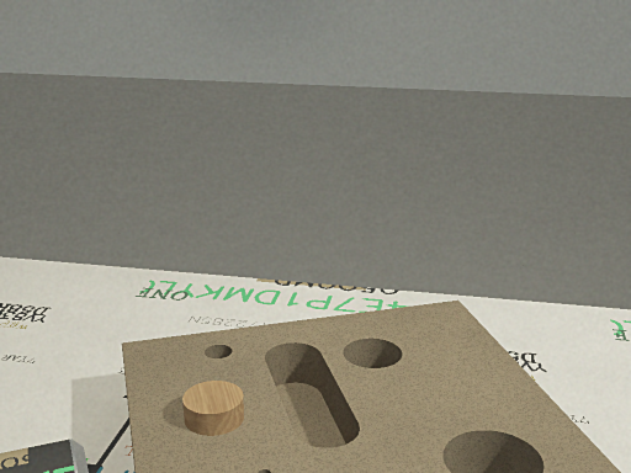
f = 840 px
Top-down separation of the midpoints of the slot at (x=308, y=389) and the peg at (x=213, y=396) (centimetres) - 5.2cm
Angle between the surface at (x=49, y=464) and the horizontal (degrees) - 4°
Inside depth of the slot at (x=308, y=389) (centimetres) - 2.6cm
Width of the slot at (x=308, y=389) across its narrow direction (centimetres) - 3.2cm
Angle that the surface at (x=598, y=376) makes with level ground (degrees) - 0°
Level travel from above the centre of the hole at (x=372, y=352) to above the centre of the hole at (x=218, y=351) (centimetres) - 8.6cm
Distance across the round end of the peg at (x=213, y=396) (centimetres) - 2.9cm
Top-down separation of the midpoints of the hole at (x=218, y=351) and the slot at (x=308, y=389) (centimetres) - 6.4cm
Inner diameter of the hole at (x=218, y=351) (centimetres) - 1.6cm
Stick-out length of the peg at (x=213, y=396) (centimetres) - 1.2cm
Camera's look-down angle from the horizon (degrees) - 22°
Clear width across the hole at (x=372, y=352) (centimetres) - 3.3cm
